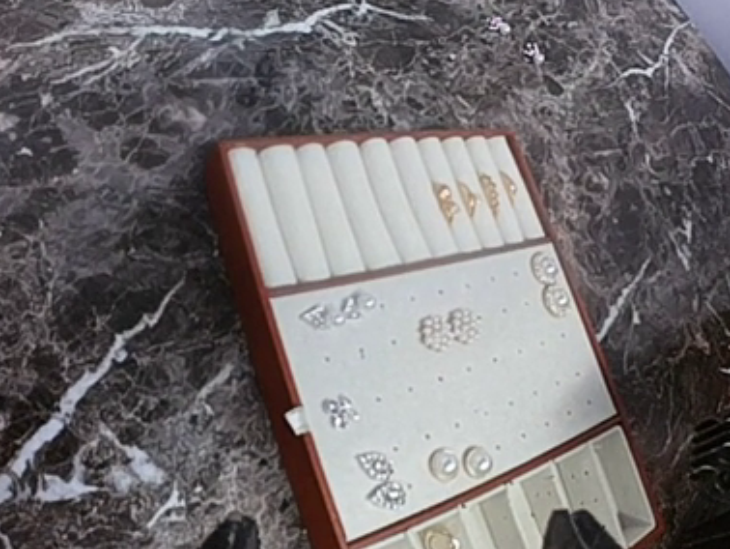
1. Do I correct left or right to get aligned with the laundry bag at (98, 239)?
The camera can't see the laundry bag from here.
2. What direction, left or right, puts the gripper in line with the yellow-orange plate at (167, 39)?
I can't spot any yellow-orange plate.
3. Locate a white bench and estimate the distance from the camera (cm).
There isn't a white bench in this view.
